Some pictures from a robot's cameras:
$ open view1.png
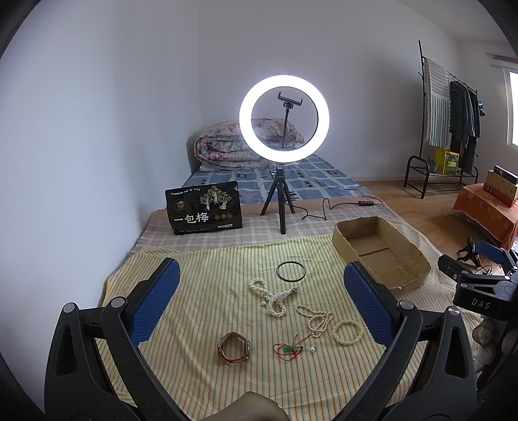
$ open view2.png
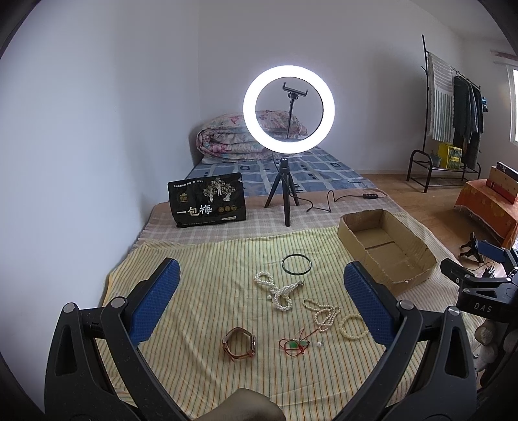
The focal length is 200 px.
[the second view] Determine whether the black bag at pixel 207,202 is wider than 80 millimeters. yes
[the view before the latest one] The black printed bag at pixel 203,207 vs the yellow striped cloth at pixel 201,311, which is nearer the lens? the yellow striped cloth
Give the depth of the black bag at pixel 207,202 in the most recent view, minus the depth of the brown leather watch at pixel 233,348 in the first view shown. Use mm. 319 millimeters
